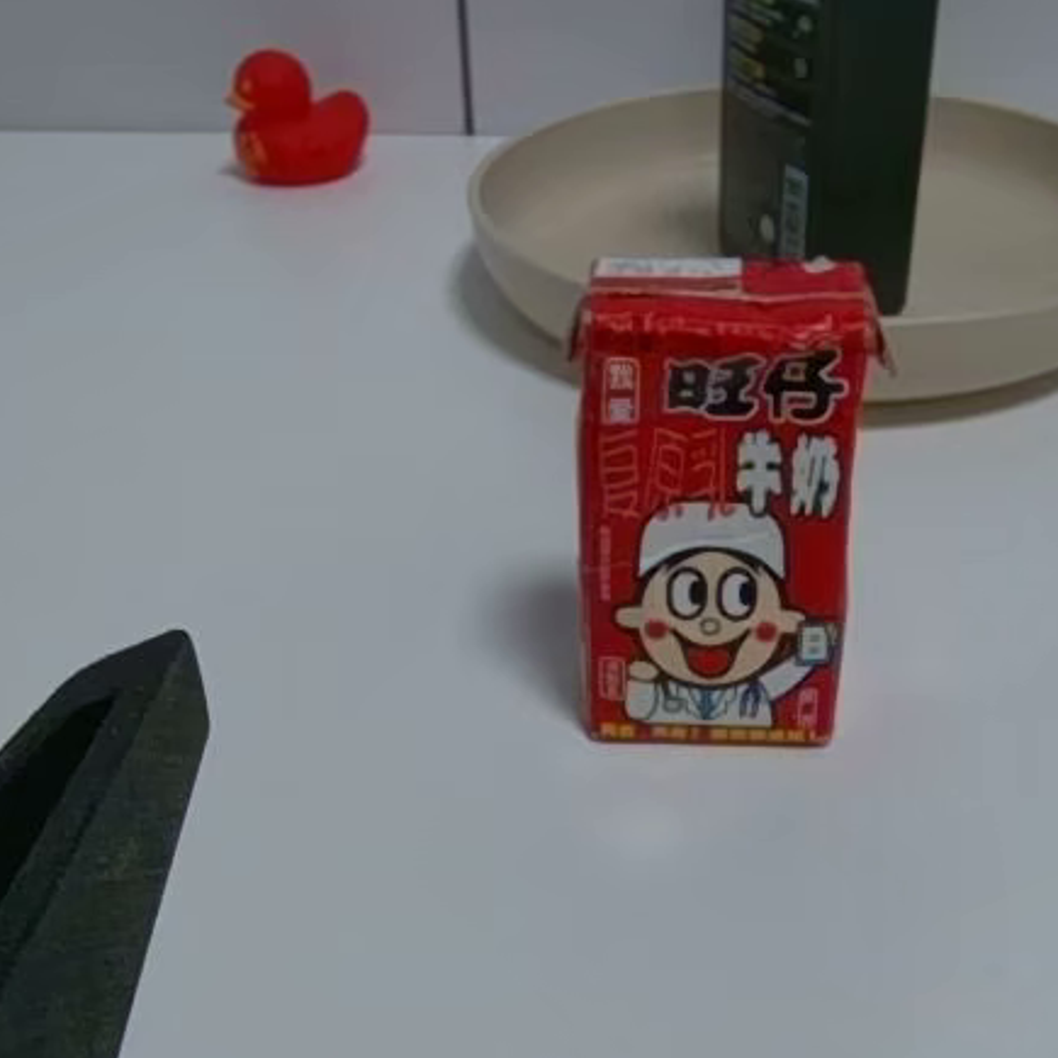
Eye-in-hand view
Question: Looking at the red milk carton, how wide is it in centimetres? Tell me briefly.
Answer: Probably around 4.9 cm.

Question: The red milk carton is how far from the camera in centimetres? Tell me briefly.
Answer: Estimated at 28.5 cm.

Question: Please tell me how long the red milk carton is. (in centimetres) Tell me briefly.
Answer: Best guess, 9.2 cm.

